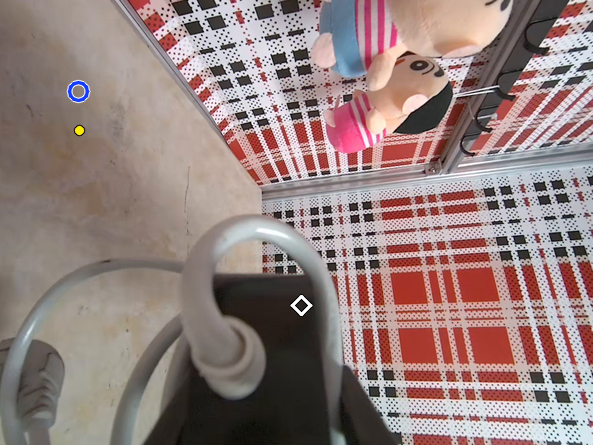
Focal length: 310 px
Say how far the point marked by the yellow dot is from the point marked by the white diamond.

about 10.4 in

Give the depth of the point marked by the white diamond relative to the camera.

about 3.3 in

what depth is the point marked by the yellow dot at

about 9.6 in

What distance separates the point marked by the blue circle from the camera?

about 9.6 in

